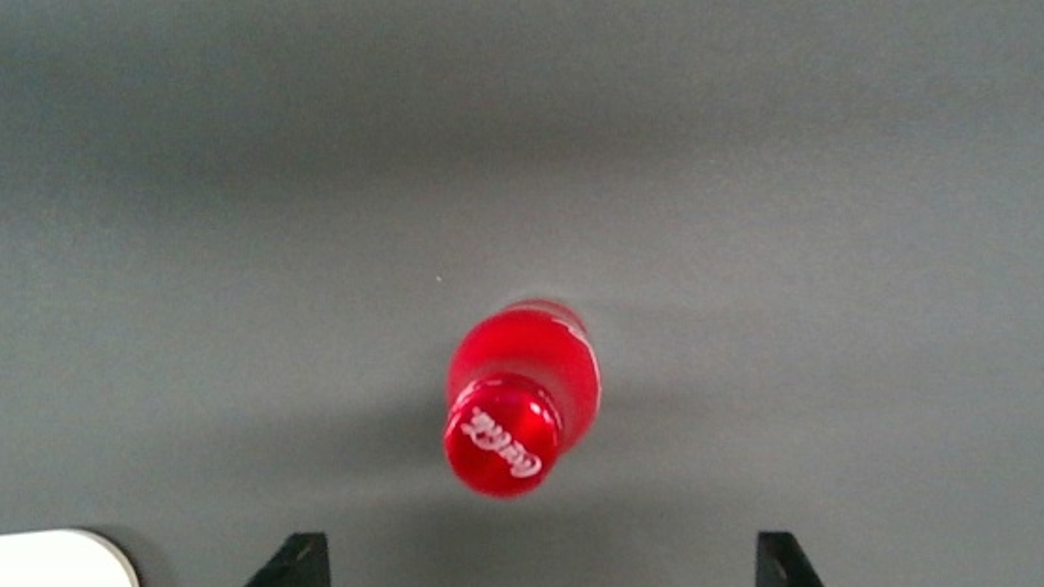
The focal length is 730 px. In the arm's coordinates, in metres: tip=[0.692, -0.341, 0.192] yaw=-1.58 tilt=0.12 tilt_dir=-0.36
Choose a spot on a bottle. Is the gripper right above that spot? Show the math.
Bottle: at (523, 380)
Going straight down, the gripper lands at: (547, 399)
Gap right in the image ≈ -0.003 m
Gap up in the image ≈ 0.033 m
Image right, in the arm's axes = (cos(yaw), sin(yaw)) = (cos(-1.58), sin(-1.58)) = (-0.009, -1.000)
Image up, in the arm's axes = (-sin(yaw), cos(yaw)) = (1.000, -0.009)
Move = gap right × image right + gap up × image up = -0.003 × (-0.009, -1.000) + 0.033 × (1.000, -0.009) = (0.033, 0.003) m
Goal = tip + move = (0.692, -0.341) + (0.033, 0.003) = (0.725, -0.338) m
Length of the move = √(0.033² + 0.003²) = 0.033 m
Lined up (within 0.02 m)? 0.033 ≥ 0.02, so no
